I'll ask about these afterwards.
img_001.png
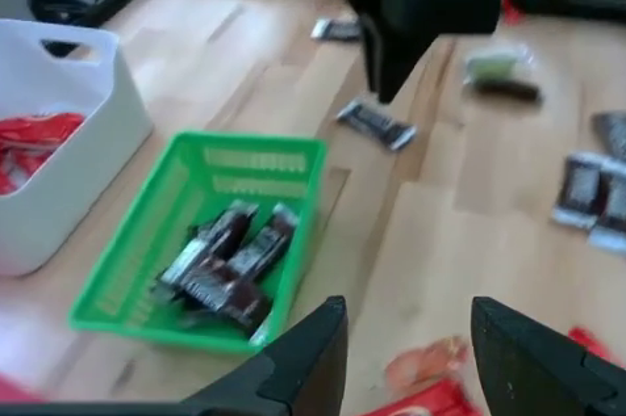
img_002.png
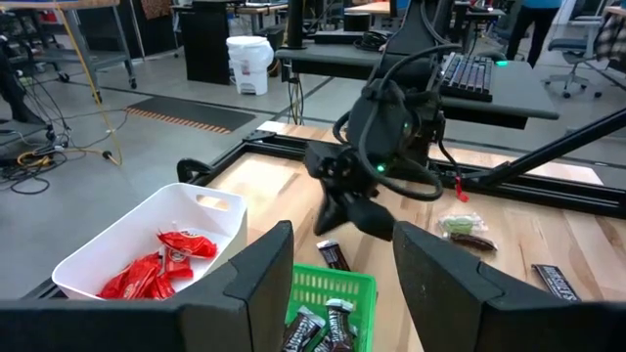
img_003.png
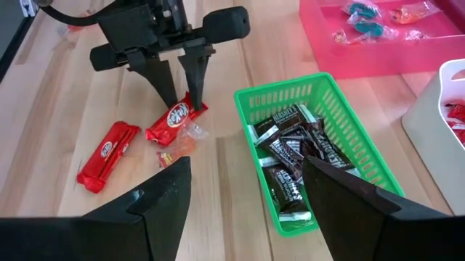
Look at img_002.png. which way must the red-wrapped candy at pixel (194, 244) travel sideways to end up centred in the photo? right
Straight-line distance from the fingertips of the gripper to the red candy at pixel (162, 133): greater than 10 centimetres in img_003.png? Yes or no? yes
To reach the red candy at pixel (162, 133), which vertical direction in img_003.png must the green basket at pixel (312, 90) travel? down
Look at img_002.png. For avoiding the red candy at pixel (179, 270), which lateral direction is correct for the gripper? right
